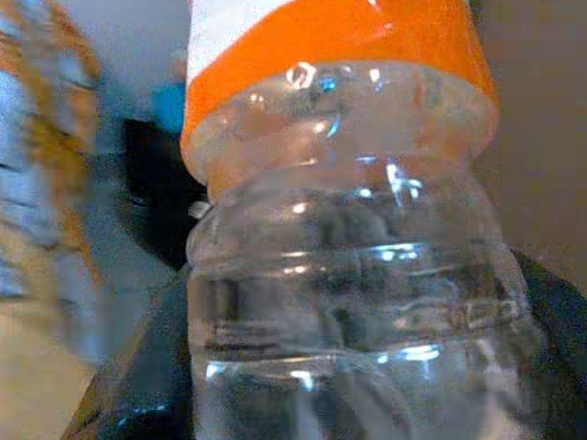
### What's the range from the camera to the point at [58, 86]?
Approximately 79.0 cm.

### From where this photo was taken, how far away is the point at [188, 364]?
Approximately 6.8 cm.

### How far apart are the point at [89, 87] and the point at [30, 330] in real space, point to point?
Approximately 92.2 cm.

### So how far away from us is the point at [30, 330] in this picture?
Approximately 32.4 cm.

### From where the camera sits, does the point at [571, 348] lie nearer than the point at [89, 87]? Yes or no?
Yes.

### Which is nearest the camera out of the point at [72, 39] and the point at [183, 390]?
The point at [183, 390].

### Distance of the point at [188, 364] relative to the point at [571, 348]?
Approximately 5.4 cm.

